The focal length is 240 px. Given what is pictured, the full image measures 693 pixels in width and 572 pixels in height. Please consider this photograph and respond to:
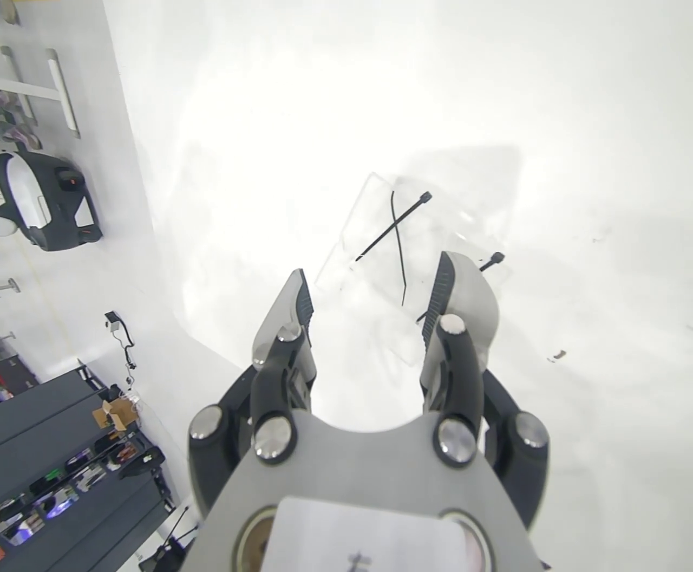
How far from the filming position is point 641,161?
115mm

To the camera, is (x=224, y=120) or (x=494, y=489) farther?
(x=224, y=120)

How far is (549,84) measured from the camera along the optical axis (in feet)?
0.40

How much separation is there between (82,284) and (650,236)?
13.683ft

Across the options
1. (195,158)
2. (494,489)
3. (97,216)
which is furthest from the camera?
(97,216)

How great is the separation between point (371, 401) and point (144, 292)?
267.6 centimetres

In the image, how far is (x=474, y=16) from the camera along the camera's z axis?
0.13 m

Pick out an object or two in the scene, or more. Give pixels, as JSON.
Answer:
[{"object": "clear sheet", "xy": [346, 228]}]

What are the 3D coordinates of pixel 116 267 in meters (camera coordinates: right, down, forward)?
(-2.263, 0.002, 2.170)

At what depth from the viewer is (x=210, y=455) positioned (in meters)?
0.06

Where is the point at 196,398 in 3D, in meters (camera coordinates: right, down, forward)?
(-1.688, 1.293, 2.373)

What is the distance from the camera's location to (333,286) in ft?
0.74

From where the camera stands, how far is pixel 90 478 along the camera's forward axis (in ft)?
11.49

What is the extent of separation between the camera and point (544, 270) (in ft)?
0.48

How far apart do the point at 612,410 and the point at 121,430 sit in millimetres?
5522

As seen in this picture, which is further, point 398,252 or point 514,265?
point 398,252

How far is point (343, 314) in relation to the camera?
230 millimetres

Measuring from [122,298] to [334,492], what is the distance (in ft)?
10.82
